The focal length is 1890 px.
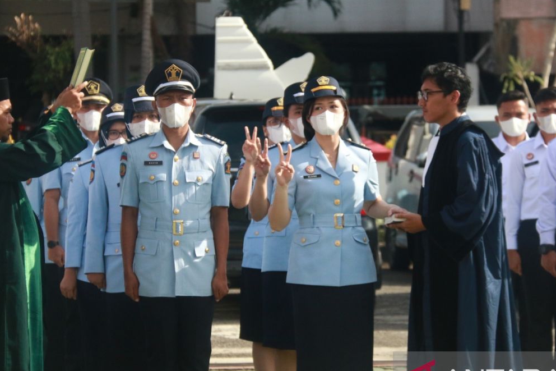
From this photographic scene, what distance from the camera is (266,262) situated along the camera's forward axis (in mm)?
11913

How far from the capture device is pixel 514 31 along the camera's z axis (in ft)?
180

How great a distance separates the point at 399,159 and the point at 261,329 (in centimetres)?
1339

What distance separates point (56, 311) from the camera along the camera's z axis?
1393cm

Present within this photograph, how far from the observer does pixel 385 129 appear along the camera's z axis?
41008 millimetres

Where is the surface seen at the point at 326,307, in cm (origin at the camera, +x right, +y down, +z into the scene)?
(26, 66, 1027)

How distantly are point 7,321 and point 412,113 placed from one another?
1628cm

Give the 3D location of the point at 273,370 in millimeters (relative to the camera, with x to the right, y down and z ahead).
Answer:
(-27, 1190, 12151)

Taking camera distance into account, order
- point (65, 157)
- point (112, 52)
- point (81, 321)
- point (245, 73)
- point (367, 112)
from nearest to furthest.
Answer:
point (65, 157) < point (81, 321) < point (245, 73) < point (112, 52) < point (367, 112)

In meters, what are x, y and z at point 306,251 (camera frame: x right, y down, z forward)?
(0.16, 0.36, 10.38)

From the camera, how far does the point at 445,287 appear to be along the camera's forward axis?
9517 mm

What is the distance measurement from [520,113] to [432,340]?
17.4ft

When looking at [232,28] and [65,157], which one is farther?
[232,28]

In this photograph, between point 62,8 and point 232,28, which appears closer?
point 232,28

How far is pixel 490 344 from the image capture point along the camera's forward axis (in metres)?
9.35

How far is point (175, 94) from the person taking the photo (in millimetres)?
10207

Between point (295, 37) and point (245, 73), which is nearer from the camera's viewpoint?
point (245, 73)

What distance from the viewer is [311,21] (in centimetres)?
6064

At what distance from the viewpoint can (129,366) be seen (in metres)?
11.0

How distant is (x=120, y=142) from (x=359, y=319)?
2429 millimetres

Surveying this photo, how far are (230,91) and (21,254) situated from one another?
1283 cm

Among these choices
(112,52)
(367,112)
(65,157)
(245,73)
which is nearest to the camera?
(65,157)

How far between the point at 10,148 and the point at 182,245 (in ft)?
3.59
